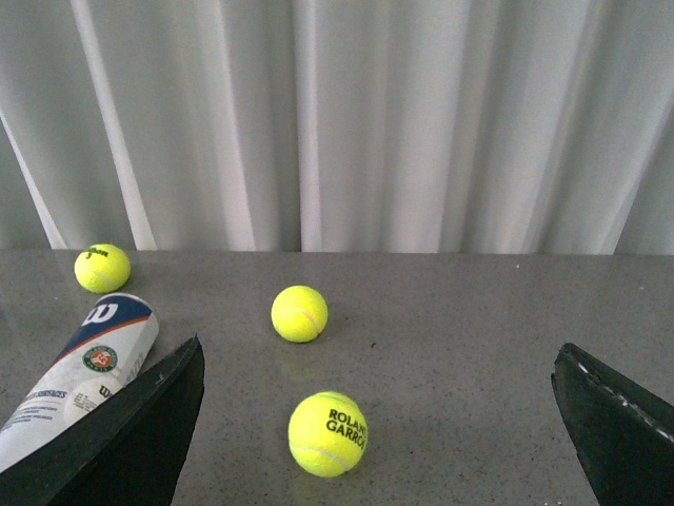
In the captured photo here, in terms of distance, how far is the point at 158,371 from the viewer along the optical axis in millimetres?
85

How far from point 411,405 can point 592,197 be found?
1.642 ft

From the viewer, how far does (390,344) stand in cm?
51.4

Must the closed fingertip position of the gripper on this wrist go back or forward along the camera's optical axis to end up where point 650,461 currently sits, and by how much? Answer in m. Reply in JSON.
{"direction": "back", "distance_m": 0.028}

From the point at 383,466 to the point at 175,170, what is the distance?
20.94 inches

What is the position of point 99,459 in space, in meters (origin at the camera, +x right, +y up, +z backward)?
(-0.036, -0.031, -0.064)

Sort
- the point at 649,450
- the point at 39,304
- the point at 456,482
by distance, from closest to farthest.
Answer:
1. the point at 649,450
2. the point at 456,482
3. the point at 39,304

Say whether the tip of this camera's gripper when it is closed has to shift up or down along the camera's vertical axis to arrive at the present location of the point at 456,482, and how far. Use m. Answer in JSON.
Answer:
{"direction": "down", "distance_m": 0.171}

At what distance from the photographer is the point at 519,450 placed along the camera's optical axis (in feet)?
1.271

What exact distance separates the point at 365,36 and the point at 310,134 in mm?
150

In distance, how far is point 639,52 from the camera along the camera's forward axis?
1.863ft

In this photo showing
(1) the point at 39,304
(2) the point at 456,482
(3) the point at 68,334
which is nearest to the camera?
(2) the point at 456,482

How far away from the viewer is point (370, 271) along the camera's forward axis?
0.666 meters

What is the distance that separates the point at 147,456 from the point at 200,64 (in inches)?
23.73

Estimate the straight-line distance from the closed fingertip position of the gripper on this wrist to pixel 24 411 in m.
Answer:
0.368

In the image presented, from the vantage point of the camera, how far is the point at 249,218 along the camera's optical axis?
2.243 feet

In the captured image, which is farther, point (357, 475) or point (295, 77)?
point (295, 77)

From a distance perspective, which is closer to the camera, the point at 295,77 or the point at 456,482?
the point at 456,482

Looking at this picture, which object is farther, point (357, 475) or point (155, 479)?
point (357, 475)

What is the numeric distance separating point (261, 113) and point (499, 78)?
1.143ft

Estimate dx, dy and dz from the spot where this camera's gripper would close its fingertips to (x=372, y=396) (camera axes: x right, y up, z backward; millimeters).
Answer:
(29, -123, -340)

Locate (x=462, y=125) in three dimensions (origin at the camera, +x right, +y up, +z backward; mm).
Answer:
(187, 197, -624)

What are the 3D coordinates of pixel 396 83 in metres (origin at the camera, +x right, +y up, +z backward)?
(0.084, 0.249, -0.598)

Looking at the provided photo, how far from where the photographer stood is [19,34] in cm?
54.8

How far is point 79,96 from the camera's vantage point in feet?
1.987

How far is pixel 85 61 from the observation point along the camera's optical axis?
565 millimetres

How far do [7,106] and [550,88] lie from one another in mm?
746
